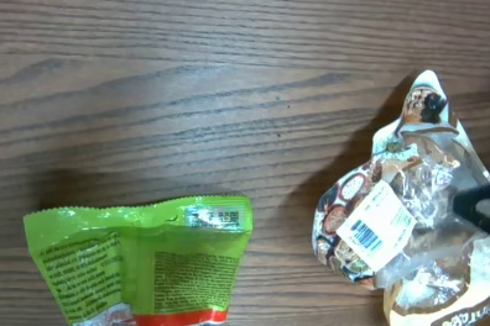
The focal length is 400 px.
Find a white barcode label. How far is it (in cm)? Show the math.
Pixel: (376, 230)
Edge pixels: (355, 250), (402, 204)
Span in pixels = √((402 - 355)² + (250 - 204)²) = 66 px
Real span ≈ 4.2 cm
Depth = focal length · real span / span in pixels = 400 · 4.2 / 66 = 25.5 cm
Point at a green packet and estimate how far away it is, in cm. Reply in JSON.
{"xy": [139, 262], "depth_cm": 24.6}
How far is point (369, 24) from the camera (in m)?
0.273
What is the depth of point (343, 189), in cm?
25.3
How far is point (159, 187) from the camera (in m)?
0.270
